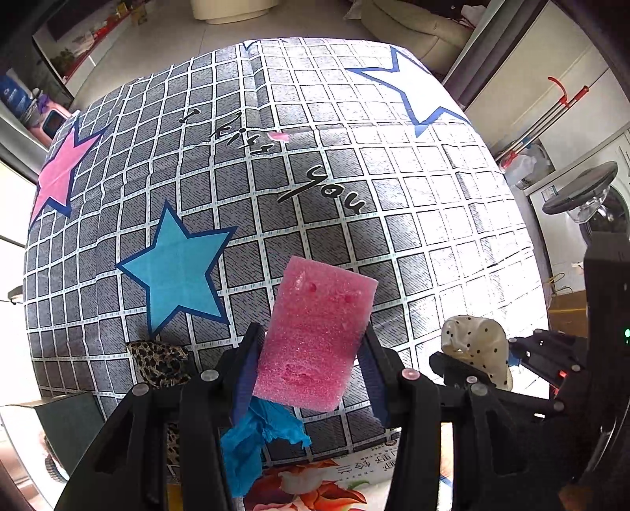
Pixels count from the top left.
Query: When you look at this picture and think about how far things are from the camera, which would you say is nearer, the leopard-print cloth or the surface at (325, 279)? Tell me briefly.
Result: I'd say the surface at (325, 279).
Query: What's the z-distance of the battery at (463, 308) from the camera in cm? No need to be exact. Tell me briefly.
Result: I'd need a view that shows the battery, and this one doesn't.
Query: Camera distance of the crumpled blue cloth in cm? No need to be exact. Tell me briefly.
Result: Close to 16 cm.
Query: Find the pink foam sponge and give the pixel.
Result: (319, 326)
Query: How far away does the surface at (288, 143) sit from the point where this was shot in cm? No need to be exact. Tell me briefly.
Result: It's 23 cm away.
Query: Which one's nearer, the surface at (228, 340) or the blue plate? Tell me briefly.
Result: The camera can't see the blue plate from here.
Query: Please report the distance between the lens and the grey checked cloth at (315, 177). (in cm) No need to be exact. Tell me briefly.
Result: 23 cm, roughly.
